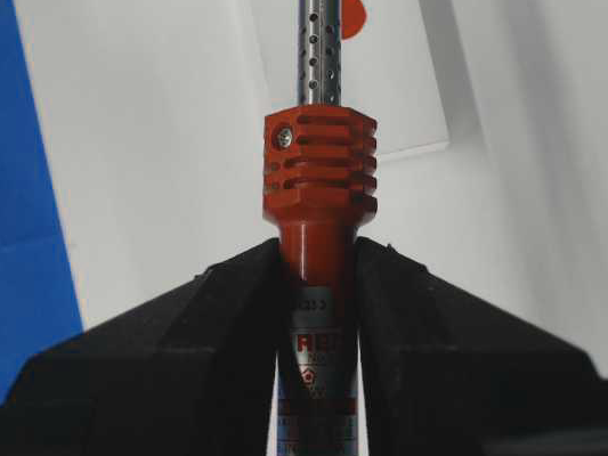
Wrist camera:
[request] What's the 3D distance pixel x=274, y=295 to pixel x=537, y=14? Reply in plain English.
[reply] Close to 17.9 centimeters.
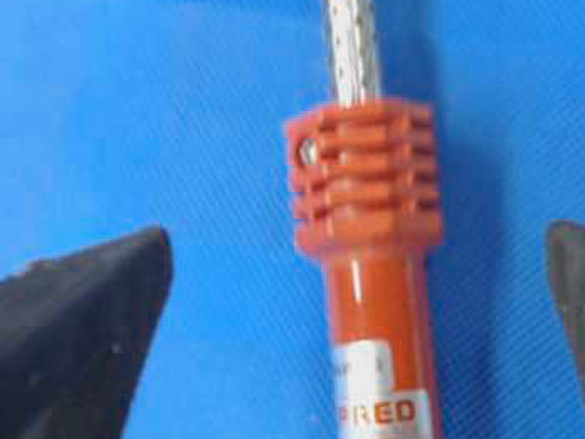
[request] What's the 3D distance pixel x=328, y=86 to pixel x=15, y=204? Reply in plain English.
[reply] Close to 6.4 centimeters.
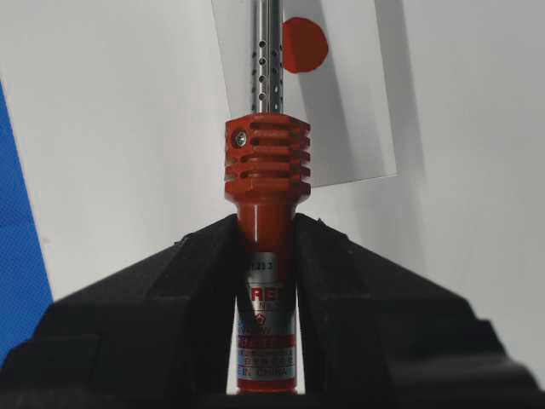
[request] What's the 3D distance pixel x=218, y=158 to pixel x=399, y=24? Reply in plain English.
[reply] Close to 8.7 centimeters.
